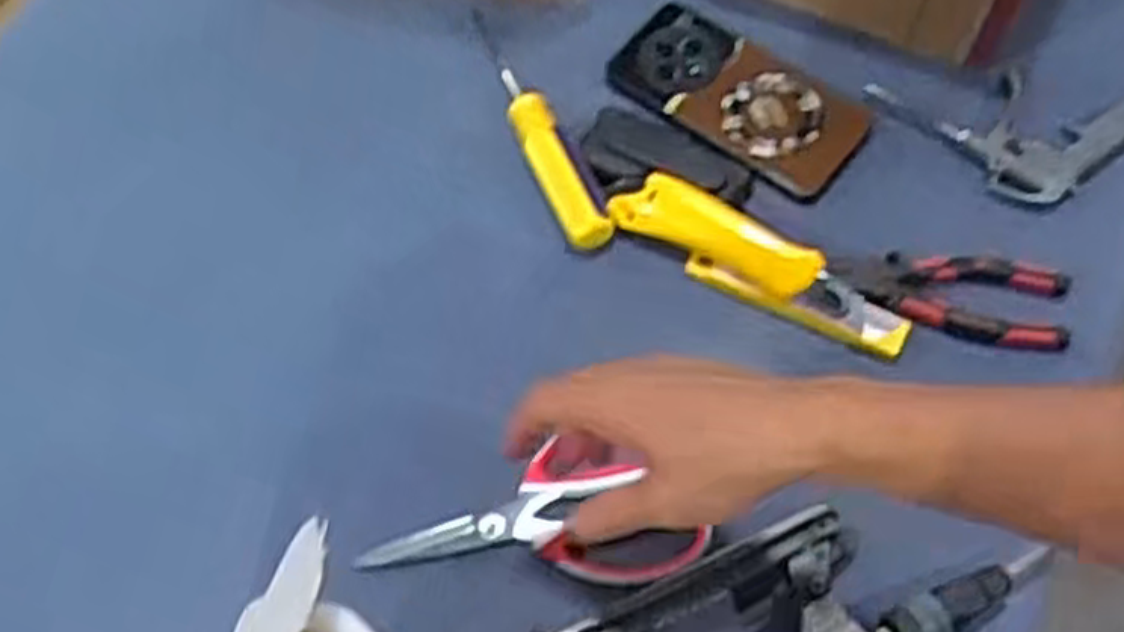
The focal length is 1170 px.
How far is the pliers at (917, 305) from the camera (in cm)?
68.2
